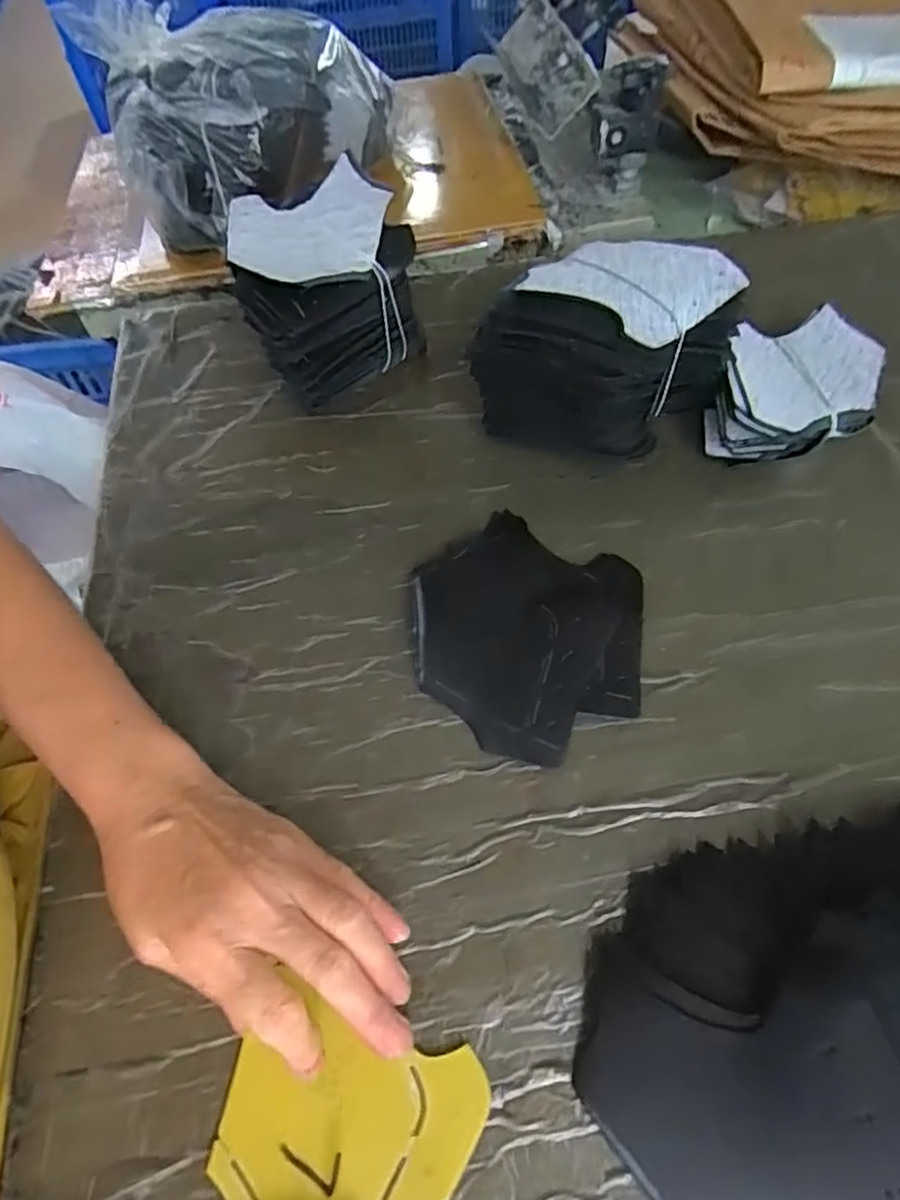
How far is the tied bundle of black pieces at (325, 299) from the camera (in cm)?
45.4
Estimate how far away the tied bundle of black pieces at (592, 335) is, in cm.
42.9
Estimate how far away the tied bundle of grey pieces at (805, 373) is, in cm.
45.1
